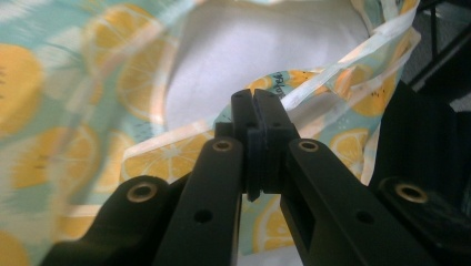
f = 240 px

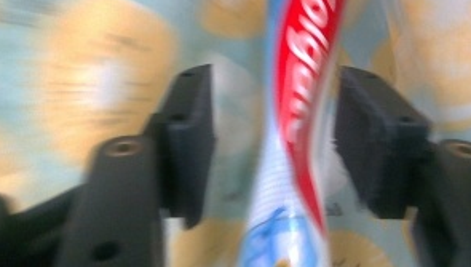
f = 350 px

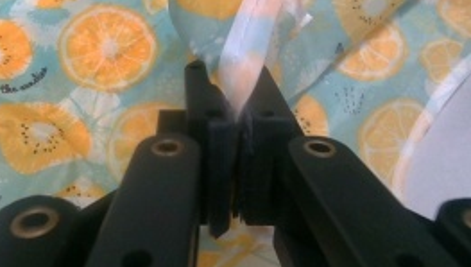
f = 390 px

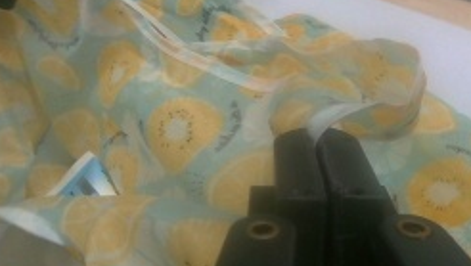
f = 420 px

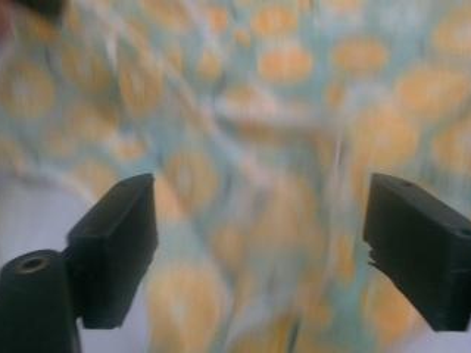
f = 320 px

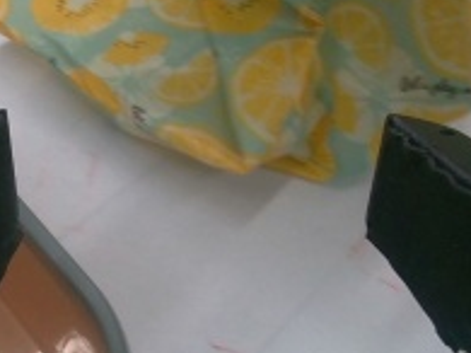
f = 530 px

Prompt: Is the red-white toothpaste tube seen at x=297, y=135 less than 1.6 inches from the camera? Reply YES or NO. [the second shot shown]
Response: NO

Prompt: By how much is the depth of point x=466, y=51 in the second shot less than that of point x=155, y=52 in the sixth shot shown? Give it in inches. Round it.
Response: 2 inches

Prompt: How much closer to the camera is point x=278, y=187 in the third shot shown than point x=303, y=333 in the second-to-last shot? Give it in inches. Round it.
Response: 3 inches

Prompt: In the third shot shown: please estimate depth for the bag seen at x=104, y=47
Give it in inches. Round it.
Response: about 7 inches

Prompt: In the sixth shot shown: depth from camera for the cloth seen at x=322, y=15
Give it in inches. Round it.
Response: about 9 inches

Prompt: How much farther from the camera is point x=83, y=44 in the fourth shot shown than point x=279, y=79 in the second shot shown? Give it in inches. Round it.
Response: 6 inches

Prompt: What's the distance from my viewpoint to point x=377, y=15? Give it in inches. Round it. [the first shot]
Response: about 7 inches

